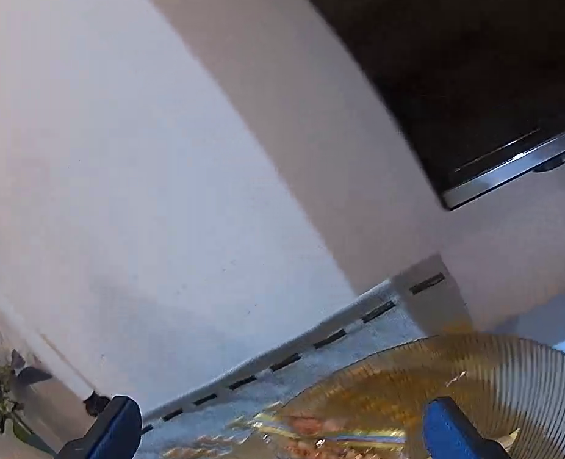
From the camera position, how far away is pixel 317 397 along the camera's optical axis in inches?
9.86

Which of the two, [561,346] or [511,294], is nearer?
[561,346]

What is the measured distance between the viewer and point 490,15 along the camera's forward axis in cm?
11.8

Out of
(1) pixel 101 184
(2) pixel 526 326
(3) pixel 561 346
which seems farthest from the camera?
(1) pixel 101 184

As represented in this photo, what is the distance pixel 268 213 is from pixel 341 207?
54mm

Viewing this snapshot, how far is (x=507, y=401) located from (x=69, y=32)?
16.61 inches

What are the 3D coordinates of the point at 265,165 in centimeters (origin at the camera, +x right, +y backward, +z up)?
(-1.2, -27.0, 4.6)

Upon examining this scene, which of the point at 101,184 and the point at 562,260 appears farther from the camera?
the point at 101,184

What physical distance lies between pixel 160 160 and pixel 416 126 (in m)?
0.203

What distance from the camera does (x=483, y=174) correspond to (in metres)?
0.143

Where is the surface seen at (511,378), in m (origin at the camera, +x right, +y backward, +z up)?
(0.134, -0.177, -0.080)

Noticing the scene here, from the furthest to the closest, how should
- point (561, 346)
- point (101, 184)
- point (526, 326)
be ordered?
point (101, 184)
point (526, 326)
point (561, 346)

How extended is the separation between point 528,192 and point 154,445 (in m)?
0.374

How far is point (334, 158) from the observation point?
10.17 inches

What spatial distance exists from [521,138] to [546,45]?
0.145 ft

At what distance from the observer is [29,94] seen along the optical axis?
0.925 ft

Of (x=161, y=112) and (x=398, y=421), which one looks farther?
(x=161, y=112)

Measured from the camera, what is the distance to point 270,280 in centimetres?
30.1

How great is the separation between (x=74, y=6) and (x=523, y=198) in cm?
38.3

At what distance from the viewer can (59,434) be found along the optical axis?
0.486 metres

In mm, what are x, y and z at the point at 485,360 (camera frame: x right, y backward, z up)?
(123, -194, -74)

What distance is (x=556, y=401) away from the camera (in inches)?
5.60

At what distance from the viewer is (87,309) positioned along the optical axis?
35.7cm
